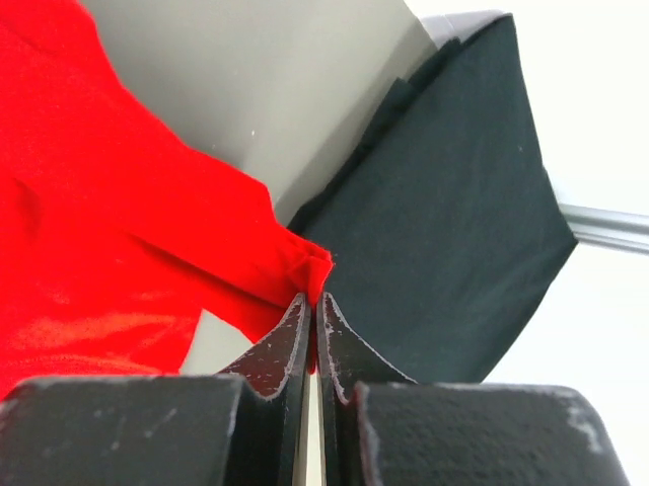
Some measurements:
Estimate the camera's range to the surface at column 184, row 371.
roughly 0.248m

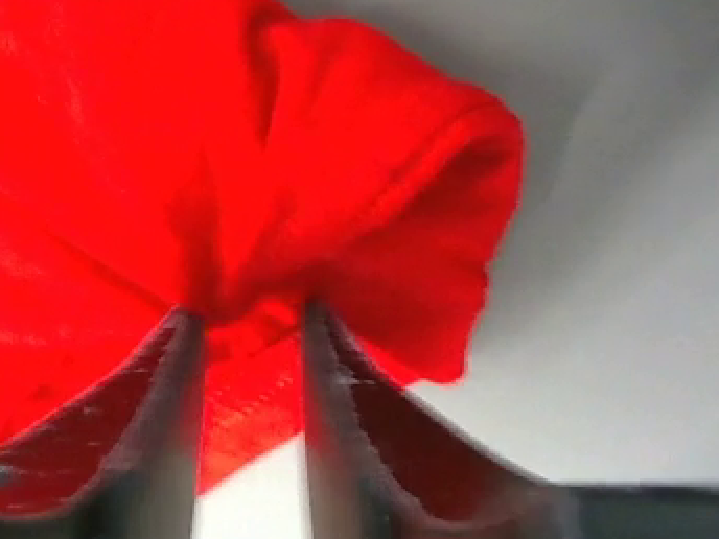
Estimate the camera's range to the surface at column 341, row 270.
roughly 0.134m

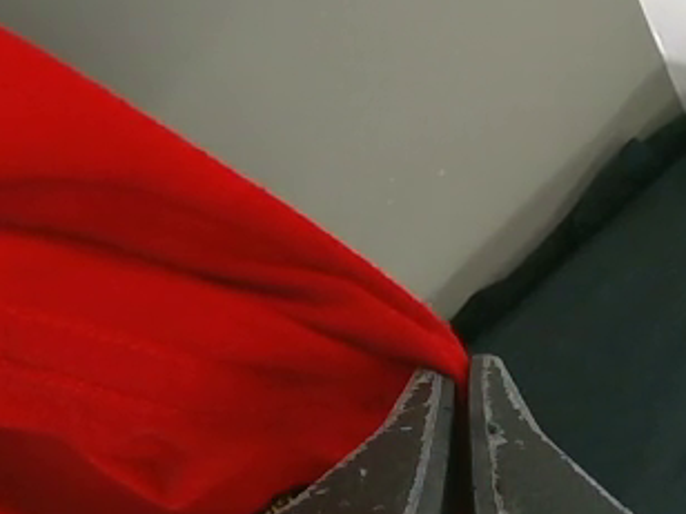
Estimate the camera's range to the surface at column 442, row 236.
roughly 0.369m

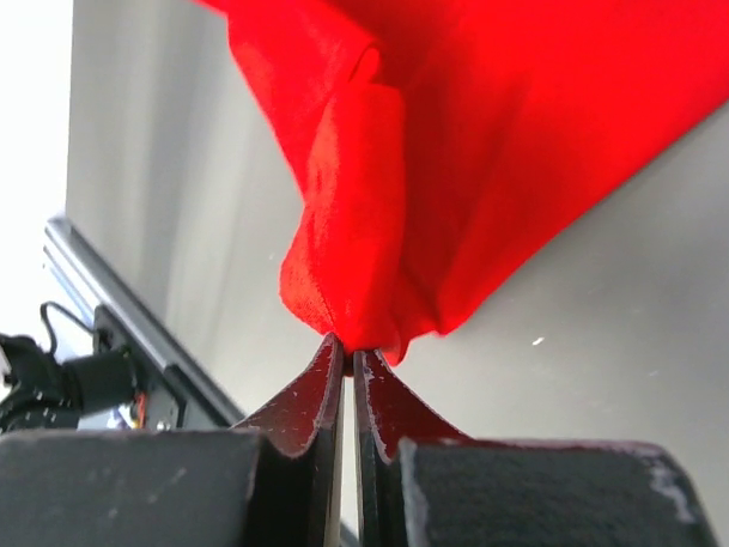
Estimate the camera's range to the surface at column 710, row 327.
roughly 0.176m

